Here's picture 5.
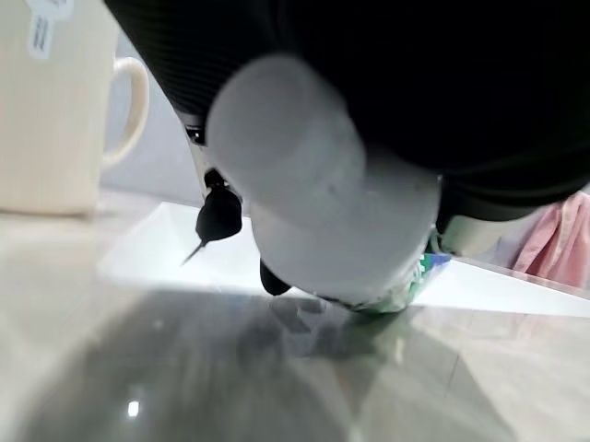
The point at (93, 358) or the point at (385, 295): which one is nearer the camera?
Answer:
The point at (93, 358), I think.
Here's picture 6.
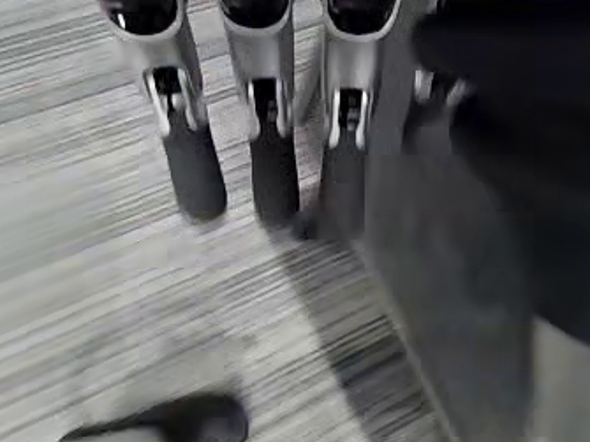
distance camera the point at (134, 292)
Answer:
That's 579 millimeters.
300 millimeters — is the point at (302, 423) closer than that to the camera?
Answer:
No
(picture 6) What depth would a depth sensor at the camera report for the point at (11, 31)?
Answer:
Looks like 644 millimeters.
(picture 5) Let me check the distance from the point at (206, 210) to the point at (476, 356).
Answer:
That's roughly 157 millimeters.
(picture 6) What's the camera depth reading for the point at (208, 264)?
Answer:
596 millimeters from the camera.
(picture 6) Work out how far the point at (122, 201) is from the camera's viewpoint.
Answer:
The depth is 604 millimeters.
